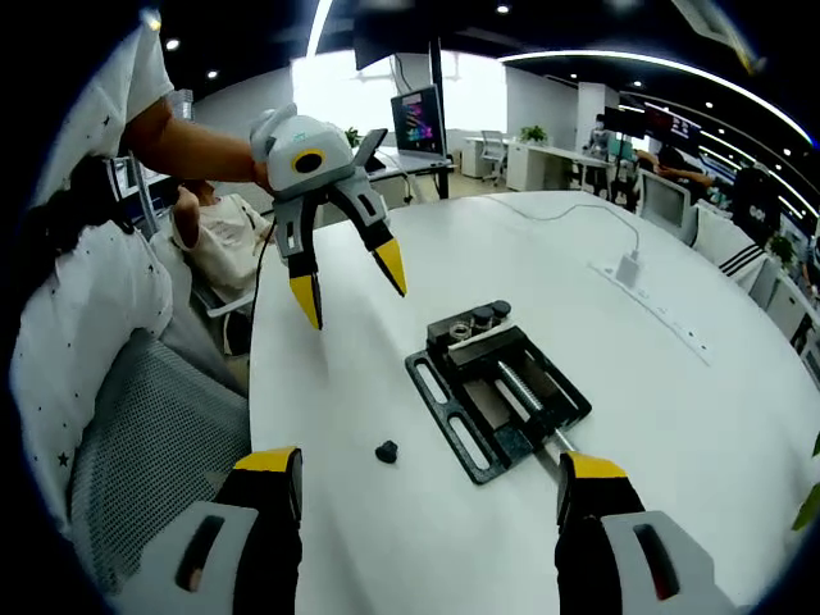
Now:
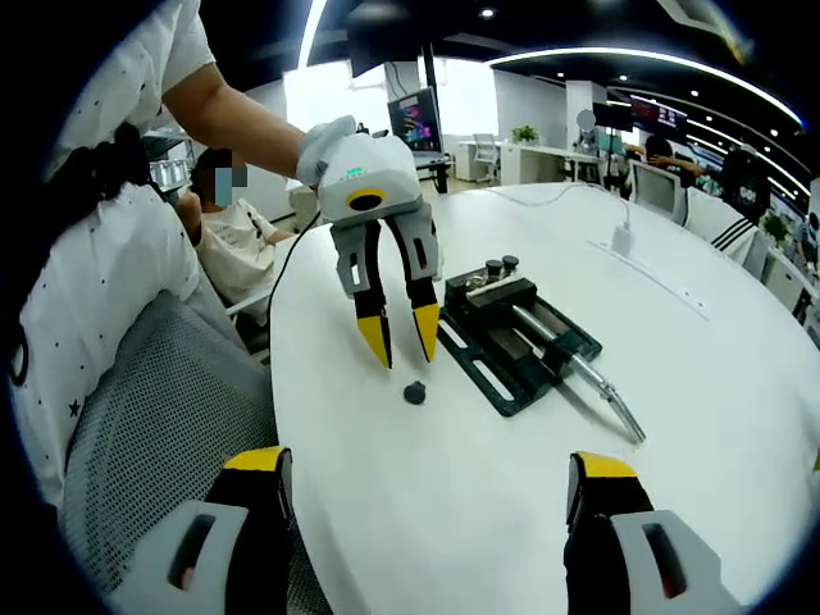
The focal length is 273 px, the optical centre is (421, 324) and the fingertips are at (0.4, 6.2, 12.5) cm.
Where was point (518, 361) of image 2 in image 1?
[496, 431]
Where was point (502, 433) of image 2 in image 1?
[473, 501]
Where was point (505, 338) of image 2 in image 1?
[486, 398]
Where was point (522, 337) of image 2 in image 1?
[505, 396]
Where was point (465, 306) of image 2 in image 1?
[447, 359]
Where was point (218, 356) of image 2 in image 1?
[195, 393]
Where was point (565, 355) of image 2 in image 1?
[547, 430]
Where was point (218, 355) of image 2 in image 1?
[195, 392]
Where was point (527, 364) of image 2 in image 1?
[505, 434]
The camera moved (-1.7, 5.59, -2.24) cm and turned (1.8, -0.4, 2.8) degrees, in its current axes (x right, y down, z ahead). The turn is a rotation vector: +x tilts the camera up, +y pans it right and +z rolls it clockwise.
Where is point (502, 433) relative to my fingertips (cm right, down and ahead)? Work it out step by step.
In image 1: (473, 501)
Lens distortion: too large to triangulate
Estimated depth: about 19.7 cm
Right of the camera: about 6.4 cm
Down from the camera: about 8.6 cm
From the fingertips = (right, down, depth) - fingertips = (6.4, 8.6, 19.7) - (0.4, 6.2, 12.5) = (6.0, 2.4, 7.2) cm
Would closing now pinch that exact spot? no
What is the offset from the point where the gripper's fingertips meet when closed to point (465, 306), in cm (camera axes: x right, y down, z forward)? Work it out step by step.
In image 1: (447, 359)
Lens distortion: small
Without the rotation = (447, 359) rotated by (-1.8, 0.4, -2.8) degrees = (451, 366)
Parallax in y = 366 - 306 = 60 px
Pixels from centre = 366 - 324 = 42 px
Depth = (focal length * move down - pixels from centre * move ahead) / parallax = (273 * 5.59 - 42 * (-2.24)) / 60 = (1526.07 - (-94.08)) / 60 = 1620.15 / 60 = 27.0 cm
Right of the camera = (x - centre x) * depth / focal length = (465 - 421) * 27.0 / 273 = 4.4 cm
Down from the camera = (y - centre y) * depth / focal length = (306 - 324) * 27.0 / 273 = -1.8 cm
From the fingertips = (right, down, depth) - fingertips = (4.4, -1.8, 27.0) - (0.4, 6.2, 12.5) = (4.0, -8.0, 14.5) cm
Would closing now pinch that exact spot? no
